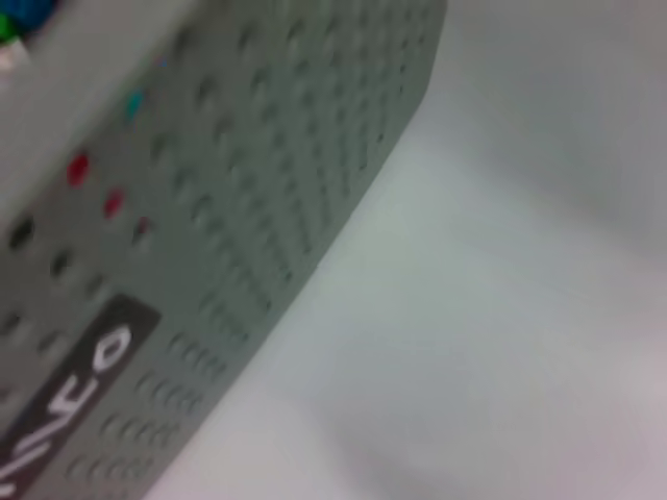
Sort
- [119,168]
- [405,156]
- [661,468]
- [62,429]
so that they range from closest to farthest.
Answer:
[119,168], [62,429], [661,468], [405,156]

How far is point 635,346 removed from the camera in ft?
0.671

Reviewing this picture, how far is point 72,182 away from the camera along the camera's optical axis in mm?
76

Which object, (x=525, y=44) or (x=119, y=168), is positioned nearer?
(x=119, y=168)

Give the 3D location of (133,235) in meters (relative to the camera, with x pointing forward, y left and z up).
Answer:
(0.095, 0.029, 0.003)

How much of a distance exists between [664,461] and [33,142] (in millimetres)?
200

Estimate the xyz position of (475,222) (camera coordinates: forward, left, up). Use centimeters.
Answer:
(22.0, -5.1, 1.1)

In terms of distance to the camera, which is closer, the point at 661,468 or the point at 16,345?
the point at 16,345

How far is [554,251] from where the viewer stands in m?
0.215

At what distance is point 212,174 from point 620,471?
0.161 metres

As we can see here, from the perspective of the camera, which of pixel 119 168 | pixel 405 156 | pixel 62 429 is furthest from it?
pixel 405 156

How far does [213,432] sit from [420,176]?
0.112m

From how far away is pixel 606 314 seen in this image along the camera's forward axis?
208 mm

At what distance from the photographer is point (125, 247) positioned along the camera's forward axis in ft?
0.313

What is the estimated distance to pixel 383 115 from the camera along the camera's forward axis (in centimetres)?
18.2

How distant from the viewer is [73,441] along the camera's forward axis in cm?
12.0

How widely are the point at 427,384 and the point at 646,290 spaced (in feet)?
0.257

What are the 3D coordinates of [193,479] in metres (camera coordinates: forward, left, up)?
(0.202, 0.042, -0.071)

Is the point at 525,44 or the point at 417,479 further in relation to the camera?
the point at 525,44

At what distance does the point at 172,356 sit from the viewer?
0.137 metres

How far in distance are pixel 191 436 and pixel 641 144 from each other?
0.180 metres

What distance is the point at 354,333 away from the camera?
21.2 centimetres
